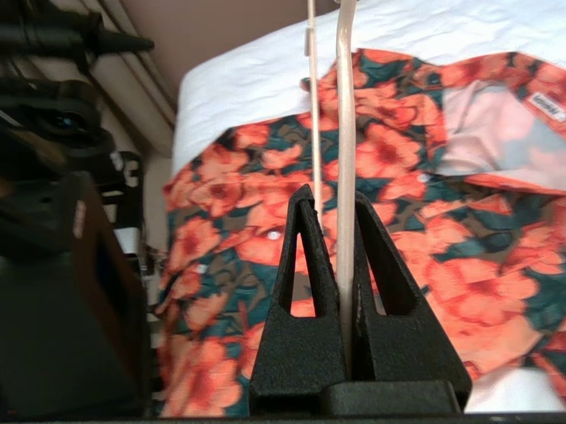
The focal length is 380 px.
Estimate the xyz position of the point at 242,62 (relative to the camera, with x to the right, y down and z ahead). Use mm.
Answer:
(-94, -342, 869)

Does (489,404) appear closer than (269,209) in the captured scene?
Yes

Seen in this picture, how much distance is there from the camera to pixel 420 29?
0.72 meters

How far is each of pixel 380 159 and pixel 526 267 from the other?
0.24m

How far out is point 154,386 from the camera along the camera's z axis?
0.50 metres

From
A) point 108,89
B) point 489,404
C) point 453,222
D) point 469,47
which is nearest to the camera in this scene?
point 489,404

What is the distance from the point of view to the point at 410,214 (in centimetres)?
45.9

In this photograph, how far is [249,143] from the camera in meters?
0.62

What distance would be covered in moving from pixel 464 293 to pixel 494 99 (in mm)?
309

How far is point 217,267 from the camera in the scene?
0.51 metres

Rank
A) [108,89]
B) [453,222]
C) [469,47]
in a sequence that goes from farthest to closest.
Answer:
1. [108,89]
2. [469,47]
3. [453,222]

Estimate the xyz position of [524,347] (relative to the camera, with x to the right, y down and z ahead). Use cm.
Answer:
(21.6, 12.1, 32.4)

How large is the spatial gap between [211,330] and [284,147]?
30.5cm

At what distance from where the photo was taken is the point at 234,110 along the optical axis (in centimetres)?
75.3

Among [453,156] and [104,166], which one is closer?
[453,156]

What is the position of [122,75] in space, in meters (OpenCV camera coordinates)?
(-0.620, -0.527, 1.483)

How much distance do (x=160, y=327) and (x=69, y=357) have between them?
0.595 feet

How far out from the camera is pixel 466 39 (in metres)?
0.65

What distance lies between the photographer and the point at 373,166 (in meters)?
0.54

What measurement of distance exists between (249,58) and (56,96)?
43.0 centimetres

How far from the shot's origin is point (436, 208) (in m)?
0.45

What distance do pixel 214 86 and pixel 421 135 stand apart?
0.49 metres

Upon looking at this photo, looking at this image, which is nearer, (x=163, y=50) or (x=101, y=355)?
(x=101, y=355)
